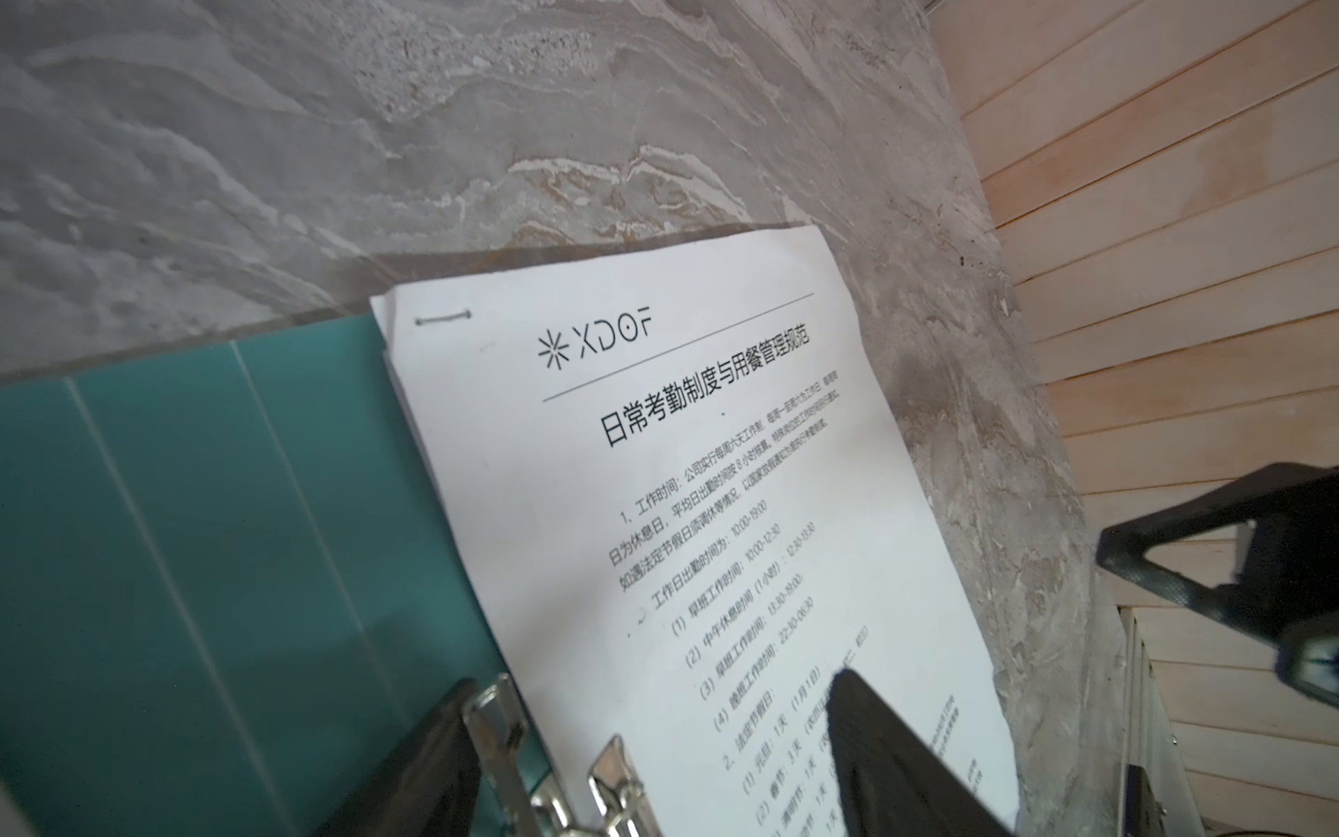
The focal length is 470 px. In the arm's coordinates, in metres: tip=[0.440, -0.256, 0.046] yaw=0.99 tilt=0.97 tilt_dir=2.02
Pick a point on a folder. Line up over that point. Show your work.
Folder: at (180, 543)
Where the gripper would land: (584, 683)
Offset right in the picture ≈ -0.077 m
Offset up in the picture ≈ 0.027 m
Picture right, in the arm's axes = (cos(yaw), sin(yaw)) = (cos(0.99), sin(0.99)) = (0.549, 0.836)
Picture up, in the arm's axes = (-sin(yaw), cos(yaw)) = (-0.836, 0.549)
Move = offset right × picture right + offset up × picture up = -0.077 × (0.549, 0.836) + 0.027 × (-0.836, 0.549) = (-0.065, -0.050) m
New position = tip + move = (0.440, -0.256) + (-0.065, -0.050) = (0.375, -0.306) m
Length of the move = √((-0.065)² + (-0.050)²) = 0.082 m
Lined up to begin with (within 0.02 m)? 0.082 ≥ 0.02, so no
